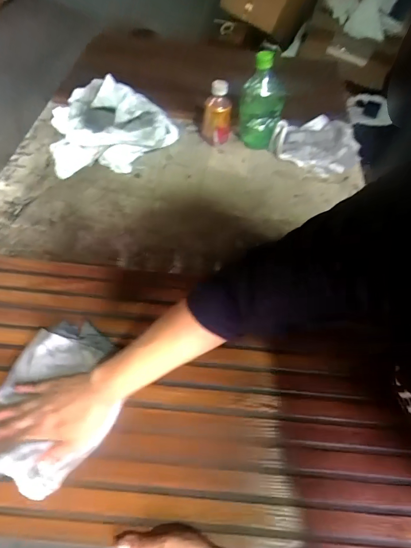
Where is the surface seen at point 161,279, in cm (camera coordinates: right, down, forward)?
(-7.6, 1.0, 55.3)

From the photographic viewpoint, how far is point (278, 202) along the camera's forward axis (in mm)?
709

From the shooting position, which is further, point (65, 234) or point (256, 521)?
point (65, 234)

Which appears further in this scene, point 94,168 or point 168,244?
point 94,168

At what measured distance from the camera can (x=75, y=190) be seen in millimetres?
670

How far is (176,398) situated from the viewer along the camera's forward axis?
44.9 cm

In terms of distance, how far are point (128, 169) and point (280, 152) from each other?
36.6cm

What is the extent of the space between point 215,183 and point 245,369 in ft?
1.444

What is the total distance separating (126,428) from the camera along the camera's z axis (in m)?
0.424

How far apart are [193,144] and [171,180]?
0.518ft

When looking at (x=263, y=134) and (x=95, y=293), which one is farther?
(x=263, y=134)

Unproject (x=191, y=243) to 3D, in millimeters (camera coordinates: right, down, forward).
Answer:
(-27, -58, 614)

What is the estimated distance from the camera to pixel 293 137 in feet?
2.631

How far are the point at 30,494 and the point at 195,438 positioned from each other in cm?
20.0

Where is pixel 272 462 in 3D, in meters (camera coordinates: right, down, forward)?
(0.087, 0.244, 0.417)

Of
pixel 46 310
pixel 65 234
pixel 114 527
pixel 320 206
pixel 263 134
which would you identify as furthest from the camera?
pixel 263 134

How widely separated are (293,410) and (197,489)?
0.164 m

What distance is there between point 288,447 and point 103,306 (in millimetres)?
340

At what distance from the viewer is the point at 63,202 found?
644 mm

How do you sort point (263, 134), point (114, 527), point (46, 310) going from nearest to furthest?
point (114, 527) → point (46, 310) → point (263, 134)

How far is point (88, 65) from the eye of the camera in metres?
1.081

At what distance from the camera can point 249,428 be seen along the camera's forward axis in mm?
437

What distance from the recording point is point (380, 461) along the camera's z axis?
0.423m
